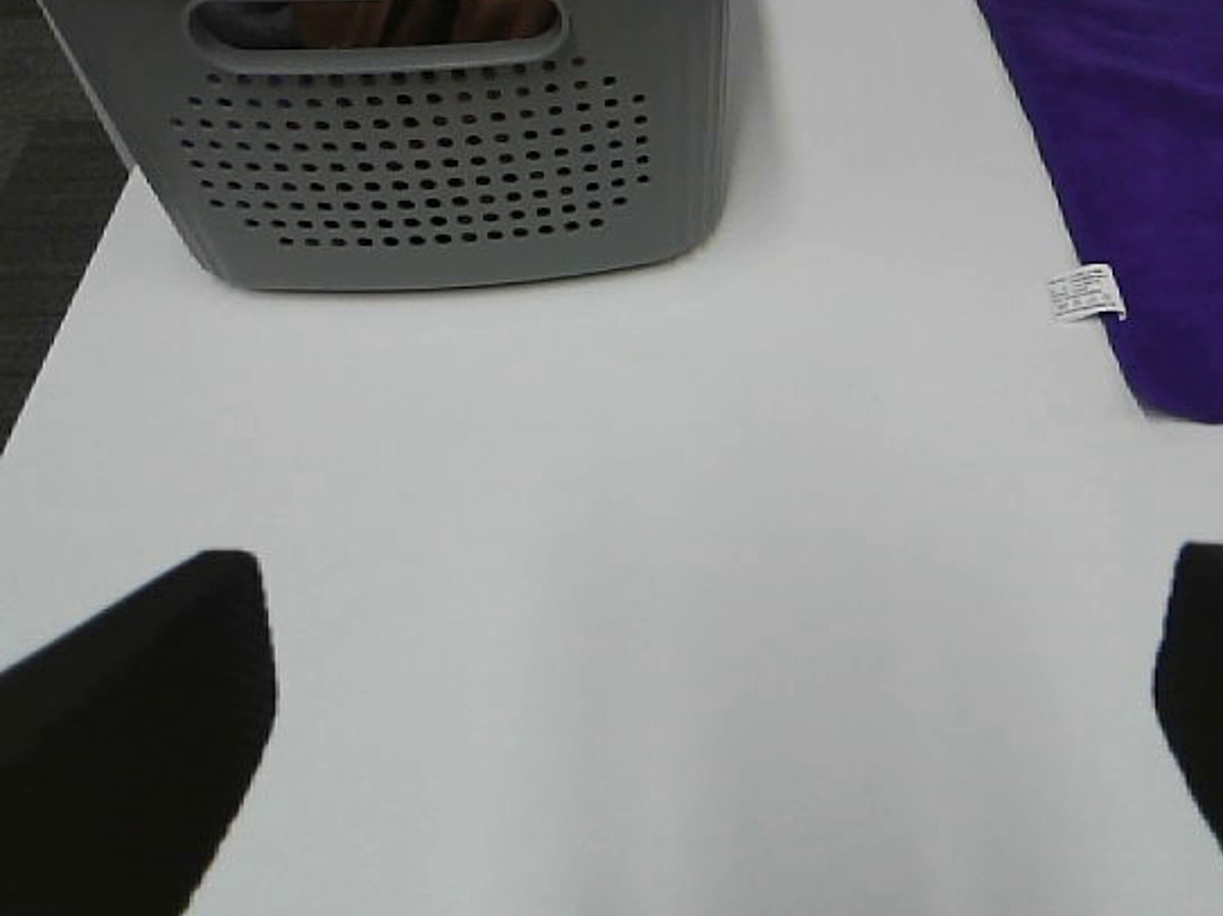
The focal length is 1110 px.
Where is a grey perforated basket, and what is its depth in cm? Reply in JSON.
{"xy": [549, 156], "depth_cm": 41.4}
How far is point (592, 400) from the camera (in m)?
0.437
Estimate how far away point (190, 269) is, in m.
0.480
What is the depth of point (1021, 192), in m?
0.514
